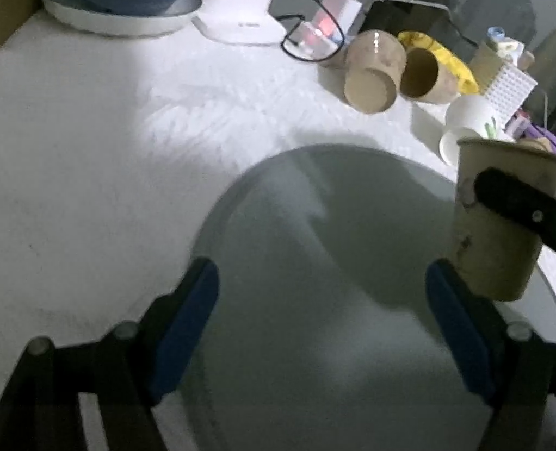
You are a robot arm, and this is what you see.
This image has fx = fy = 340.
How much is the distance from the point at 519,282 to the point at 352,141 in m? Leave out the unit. 0.179
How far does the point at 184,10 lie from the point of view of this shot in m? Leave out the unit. 0.281
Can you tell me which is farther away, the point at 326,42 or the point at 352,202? point at 326,42
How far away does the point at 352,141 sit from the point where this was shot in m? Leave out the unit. 0.271
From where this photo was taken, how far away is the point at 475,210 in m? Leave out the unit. 0.148
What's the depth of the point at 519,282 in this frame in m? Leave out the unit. 0.143
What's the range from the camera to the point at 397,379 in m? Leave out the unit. 0.144
